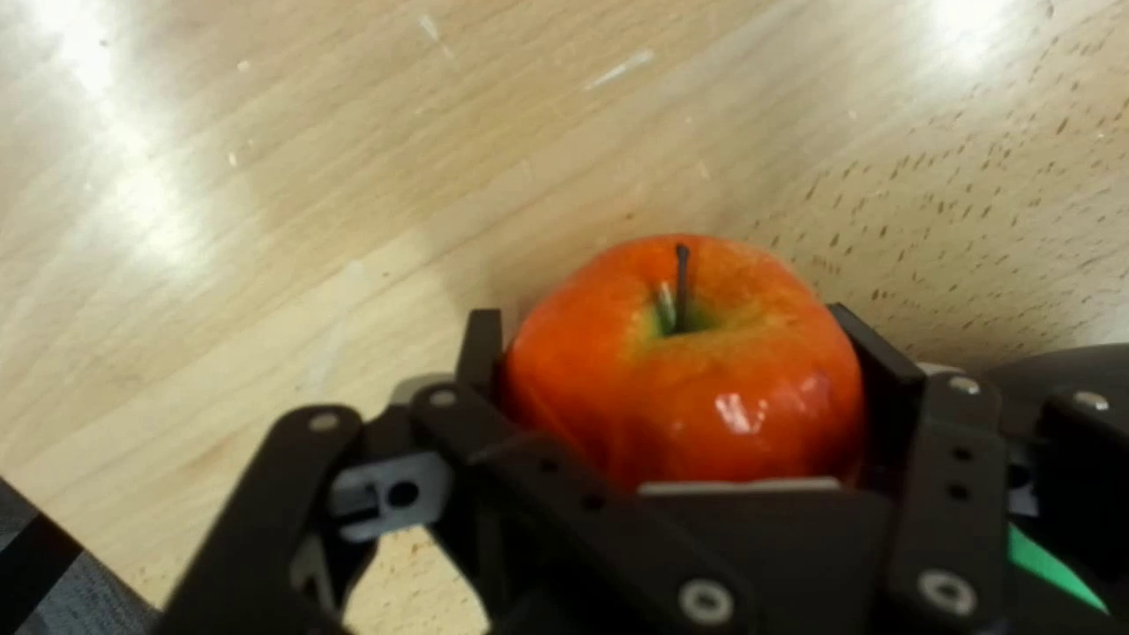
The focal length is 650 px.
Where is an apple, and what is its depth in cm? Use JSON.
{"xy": [684, 379], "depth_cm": 11.1}
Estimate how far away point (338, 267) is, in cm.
16.0
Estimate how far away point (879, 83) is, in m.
0.16
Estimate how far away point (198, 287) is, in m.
0.16
